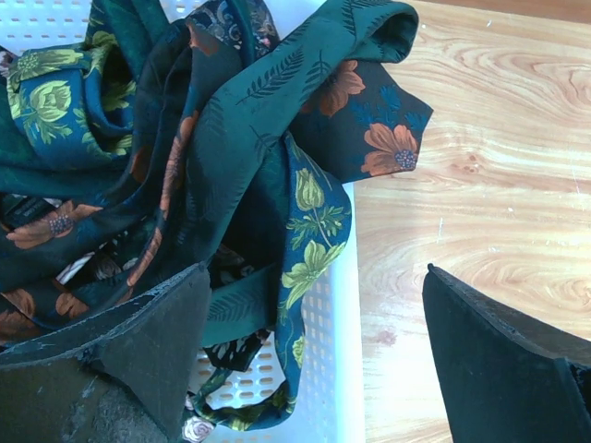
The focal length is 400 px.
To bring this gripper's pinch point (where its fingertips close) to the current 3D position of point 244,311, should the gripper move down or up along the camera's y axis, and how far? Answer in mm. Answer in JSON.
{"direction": "down", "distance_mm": 31}

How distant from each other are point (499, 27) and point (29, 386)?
431 millimetres

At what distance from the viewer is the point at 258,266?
0.251 meters

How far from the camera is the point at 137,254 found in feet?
0.831

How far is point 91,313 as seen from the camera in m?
0.213

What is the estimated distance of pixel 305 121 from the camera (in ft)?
0.741

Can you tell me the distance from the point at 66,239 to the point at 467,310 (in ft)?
0.726

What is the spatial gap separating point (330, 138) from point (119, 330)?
0.533ft

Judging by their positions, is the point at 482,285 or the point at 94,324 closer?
the point at 94,324

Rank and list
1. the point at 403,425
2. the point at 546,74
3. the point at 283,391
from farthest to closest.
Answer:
the point at 546,74 → the point at 403,425 → the point at 283,391

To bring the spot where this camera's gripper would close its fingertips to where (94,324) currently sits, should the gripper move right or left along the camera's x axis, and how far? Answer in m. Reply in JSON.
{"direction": "left", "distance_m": 0.053}

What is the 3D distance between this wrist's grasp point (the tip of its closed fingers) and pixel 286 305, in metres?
0.064

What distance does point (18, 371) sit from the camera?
0.055 metres

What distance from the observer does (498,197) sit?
1.153 feet

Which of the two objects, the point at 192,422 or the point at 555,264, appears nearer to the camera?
the point at 192,422

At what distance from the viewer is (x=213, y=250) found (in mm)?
206

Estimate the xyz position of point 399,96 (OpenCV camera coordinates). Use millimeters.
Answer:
(64, -77, 242)

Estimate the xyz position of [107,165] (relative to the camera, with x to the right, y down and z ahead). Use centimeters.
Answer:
(-10.5, -3.1, 23.0)

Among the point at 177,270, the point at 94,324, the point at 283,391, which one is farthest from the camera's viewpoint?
the point at 283,391

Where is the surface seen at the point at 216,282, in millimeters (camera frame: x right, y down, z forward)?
(-48, 38, 248)

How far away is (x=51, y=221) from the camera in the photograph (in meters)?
0.236

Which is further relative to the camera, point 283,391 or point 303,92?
point 283,391

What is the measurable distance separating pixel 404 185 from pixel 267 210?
17.6 cm

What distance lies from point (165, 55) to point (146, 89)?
0.022m

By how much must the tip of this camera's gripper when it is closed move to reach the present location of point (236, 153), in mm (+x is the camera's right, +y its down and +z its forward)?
(-35, -50, 38)

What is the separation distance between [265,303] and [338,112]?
0.374 feet

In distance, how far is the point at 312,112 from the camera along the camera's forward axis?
0.737 feet
